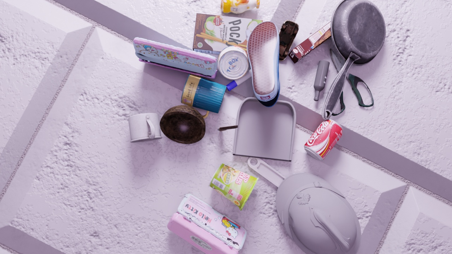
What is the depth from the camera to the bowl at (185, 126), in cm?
87.1
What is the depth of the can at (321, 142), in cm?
88.4
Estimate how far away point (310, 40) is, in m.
0.889
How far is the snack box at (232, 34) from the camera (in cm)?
91.2
